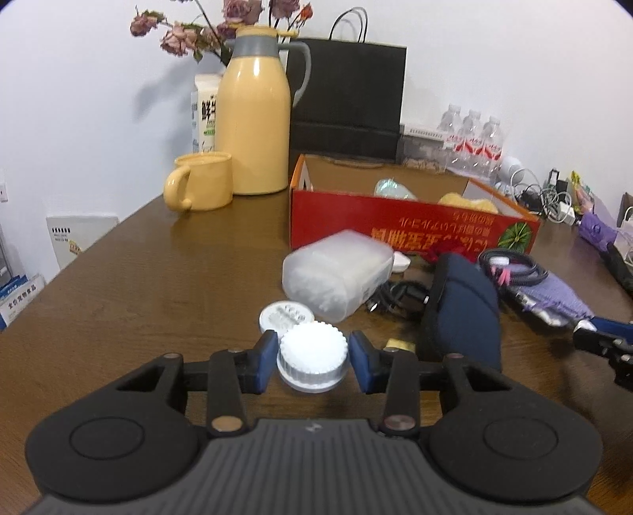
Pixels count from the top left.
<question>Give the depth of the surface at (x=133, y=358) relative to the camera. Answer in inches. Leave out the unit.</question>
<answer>7.0</answer>
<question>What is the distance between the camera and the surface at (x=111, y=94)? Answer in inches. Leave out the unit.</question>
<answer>24.5</answer>
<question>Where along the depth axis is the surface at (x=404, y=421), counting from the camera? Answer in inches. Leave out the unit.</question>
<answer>2.4</answer>
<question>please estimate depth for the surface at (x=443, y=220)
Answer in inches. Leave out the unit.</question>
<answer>12.2</answer>
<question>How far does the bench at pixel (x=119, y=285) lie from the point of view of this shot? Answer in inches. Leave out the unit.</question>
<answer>9.8</answer>
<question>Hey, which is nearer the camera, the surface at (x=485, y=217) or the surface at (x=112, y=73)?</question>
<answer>surface at (x=485, y=217)</answer>
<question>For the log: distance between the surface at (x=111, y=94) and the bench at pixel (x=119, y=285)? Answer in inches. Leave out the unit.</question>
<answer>30.5</answer>
